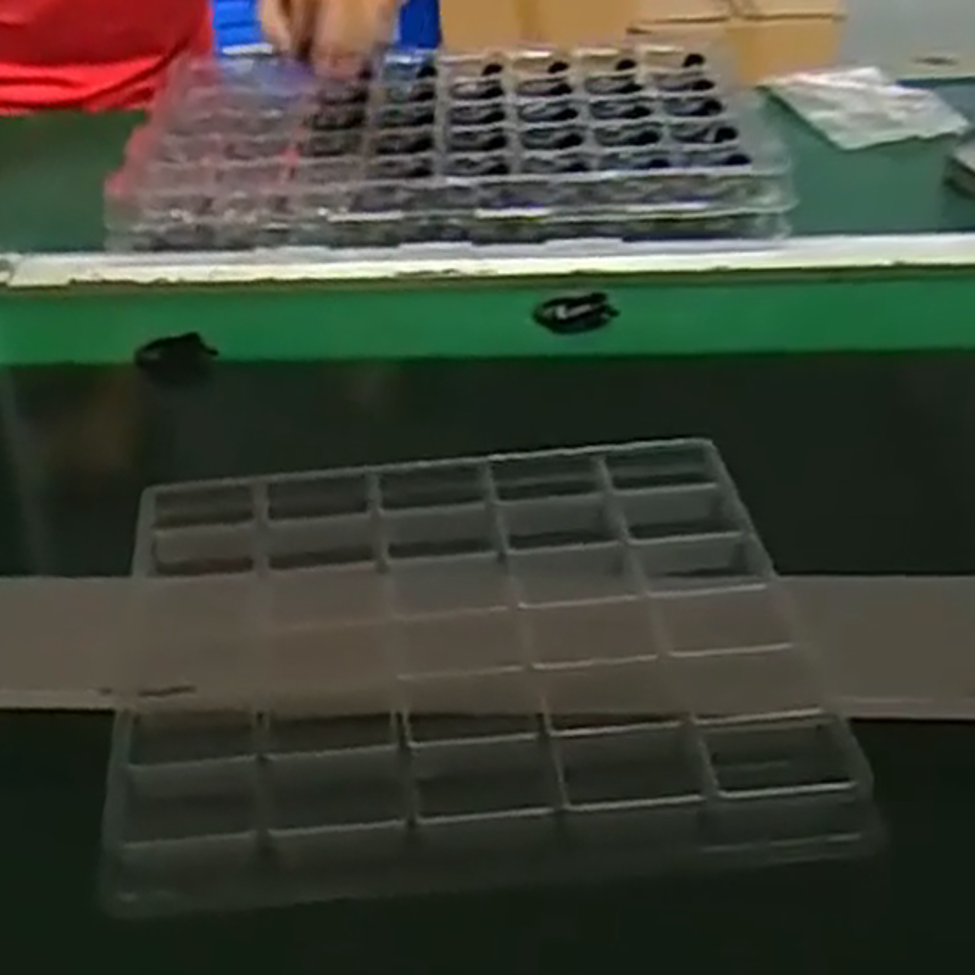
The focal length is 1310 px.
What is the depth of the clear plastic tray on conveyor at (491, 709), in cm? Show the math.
Edges: (101, 819), (866, 754)
Actual size ≈ 34.5 cm
Size in the image = √((866 − 101)² + (819 − 754)²) = 768 px
Distance from the camera = focal length × actual size / size in the image = 1310 × 34.5 / 768 = 58.8 cm
